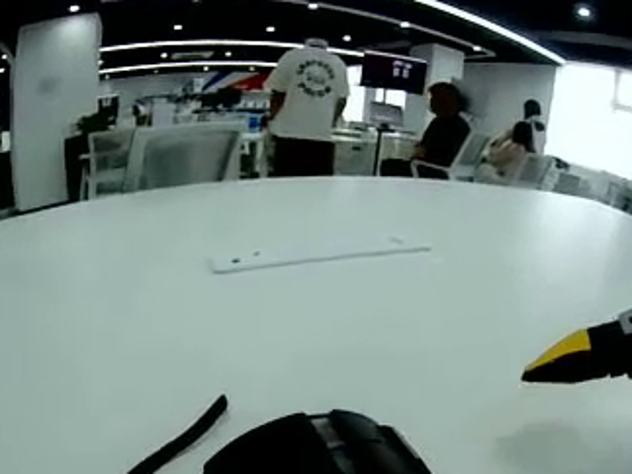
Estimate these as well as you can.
Point (x=28, y=341) lies at a distance from the open office near (x=308, y=106) of about 2.8 m.
Between point (x=28, y=341) and the open office near (x=308, y=106), the one more in the foreground is point (x=28, y=341).
Of point (x=55, y=388) and point (x=409, y=281), the one in front from the camera's view is point (x=55, y=388).
From the viewpoint of this photo, point (x=617, y=126) is 4.6 m away.
